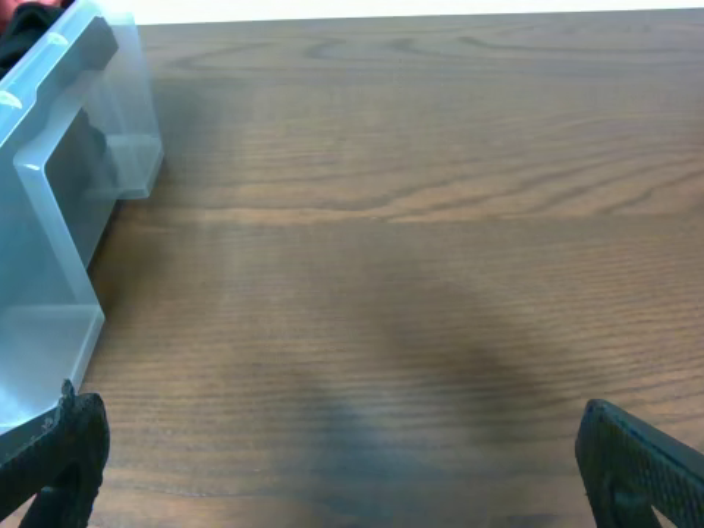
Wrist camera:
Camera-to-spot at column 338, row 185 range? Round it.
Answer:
14 inches
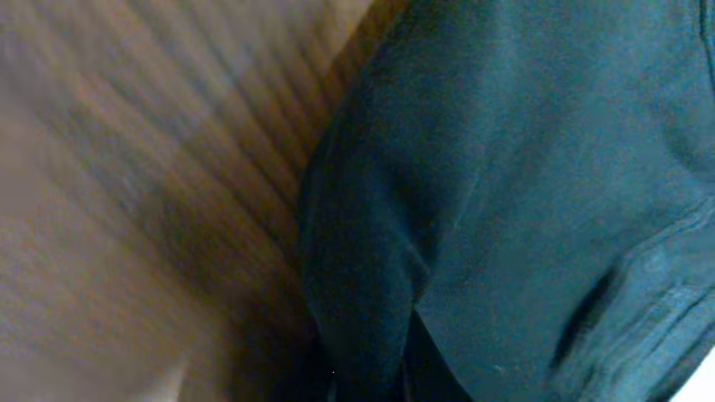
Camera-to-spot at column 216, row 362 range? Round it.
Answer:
4 inches
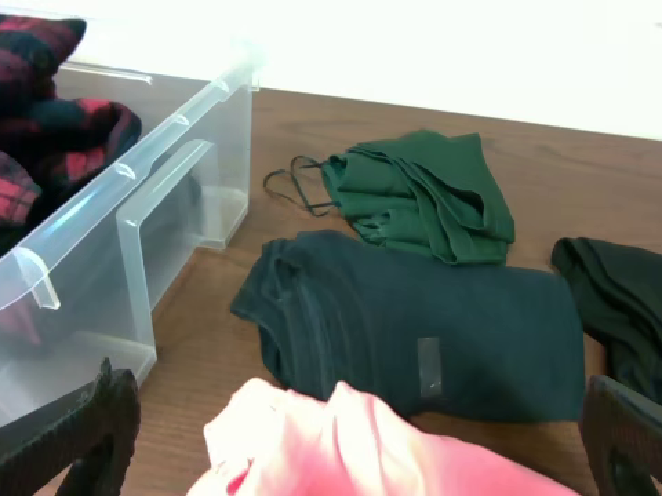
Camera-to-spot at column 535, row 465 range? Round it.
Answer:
9 inches
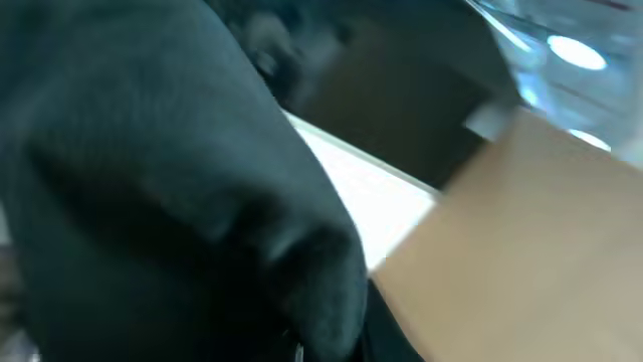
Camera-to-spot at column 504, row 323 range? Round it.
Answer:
34 inches
